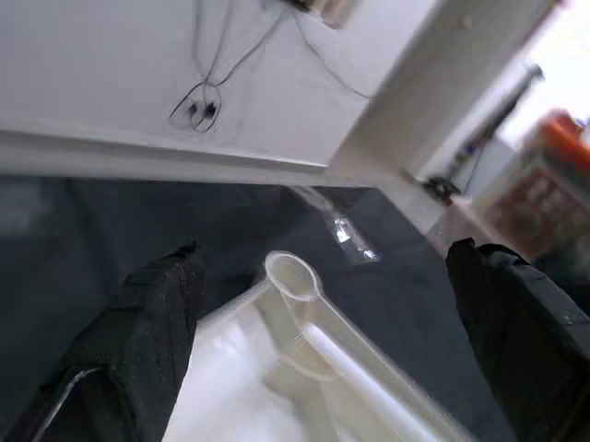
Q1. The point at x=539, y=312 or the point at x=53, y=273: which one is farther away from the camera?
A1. the point at x=53, y=273

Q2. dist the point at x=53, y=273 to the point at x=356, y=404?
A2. 24.2 cm

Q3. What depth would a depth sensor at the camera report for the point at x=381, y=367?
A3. 34.1 cm

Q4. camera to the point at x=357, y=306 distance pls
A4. 41.8 cm

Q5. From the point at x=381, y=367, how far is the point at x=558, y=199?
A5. 79.5 cm

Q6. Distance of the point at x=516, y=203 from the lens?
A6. 95.2 cm

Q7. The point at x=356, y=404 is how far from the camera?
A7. 28.9 cm

